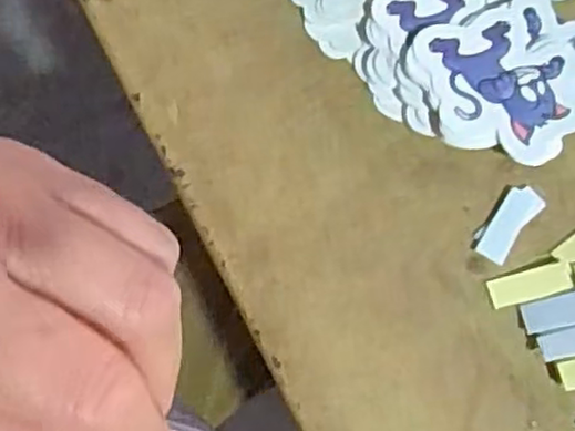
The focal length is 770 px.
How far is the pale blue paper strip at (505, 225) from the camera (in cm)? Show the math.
Opposite edges: (533, 189), (483, 257)
Real size: about 3.0 cm
Size in pixels = sqrt((533 - 483)^2 + (257 - 189)^2) = 84 px
Distance from the camera = focal length * real size / size in pixels = 770 * 3.0 / 84 = 27.5 cm
